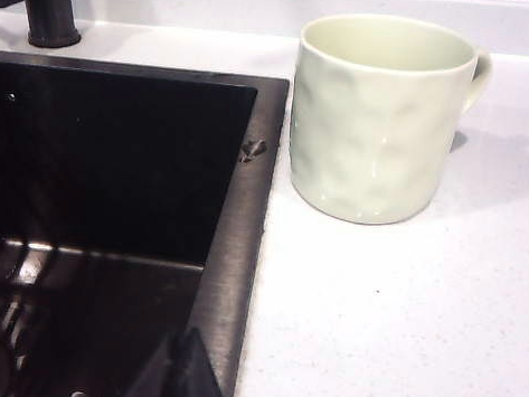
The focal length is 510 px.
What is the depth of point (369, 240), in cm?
27.0
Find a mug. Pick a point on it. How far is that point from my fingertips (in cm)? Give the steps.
Where the fingertips would meet: at (188, 349), depth ≈ 9.6 cm
Mug: at (383, 119), depth ≈ 24.6 cm
Forward = object depth − fingertip depth = 24.6 − 9.6 = 15.0 cm
Right of the fingertips ≈ 8.0 cm
Down from the fingertips ≈ -5.3 cm
Total distance = √(forward² + right² + down²) = √(15.0² + 8.0² + (-5.3)²) = 17.8 cm
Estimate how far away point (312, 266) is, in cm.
25.2
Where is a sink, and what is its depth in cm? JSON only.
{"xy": [241, 219], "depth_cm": 27.7}
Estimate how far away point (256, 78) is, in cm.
43.4
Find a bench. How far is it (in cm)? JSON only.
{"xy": [452, 321], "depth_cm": 22.6}
